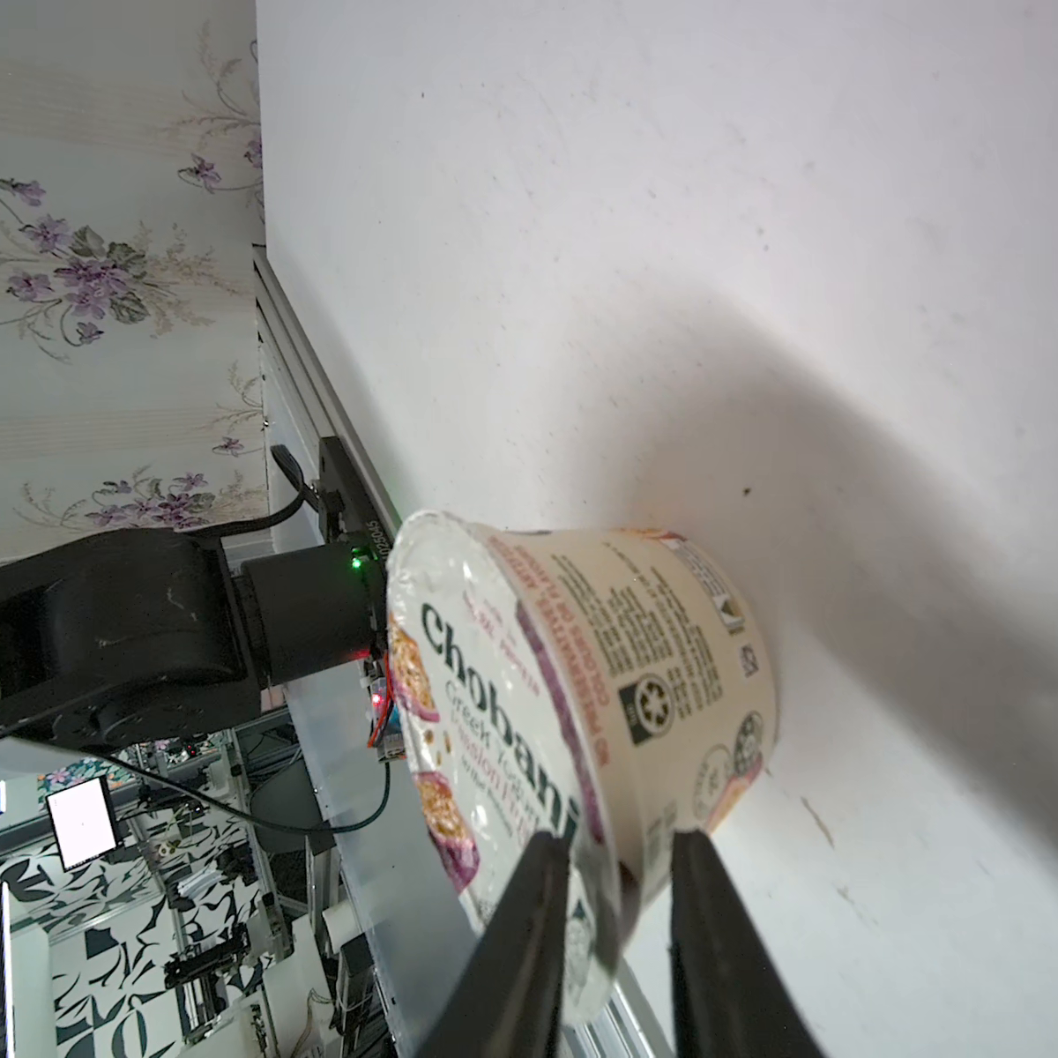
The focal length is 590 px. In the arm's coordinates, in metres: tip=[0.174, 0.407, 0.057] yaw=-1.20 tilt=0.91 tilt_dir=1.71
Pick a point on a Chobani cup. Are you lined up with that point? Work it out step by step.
Chobani cup: at (585, 692)
Spot straight below the gripper: (747, 767)
Offset right in the picture ~ 0.000 m
Offset up in the picture ~ 0.031 m
Picture right, in the arm's axes = (cos(yaw), sin(yaw)) = (cos(-1.20), sin(-1.20)) = (0.362, -0.932)
Picture up, in the arm's axes = (-sin(yaw), cos(yaw)) = (0.932, 0.362)
Move = offset right * picture right + offset up * picture up = 0.000 * (0.362, -0.932) + 0.031 * (0.932, 0.362) = (0.029, 0.011) m
Goal = tip + move = (0.174, 0.407) + (0.029, 0.011) = (0.203, 0.418) m
Distance to move = sqrt(0.029**2 + 0.011**2) = 0.031 m
Lined up (within 0.02 m)? 0.031 >= 0.02, so no
